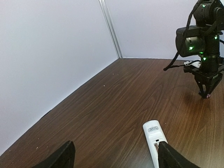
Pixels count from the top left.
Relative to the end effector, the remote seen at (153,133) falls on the right.
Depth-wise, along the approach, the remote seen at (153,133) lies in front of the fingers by 5.0 inches.
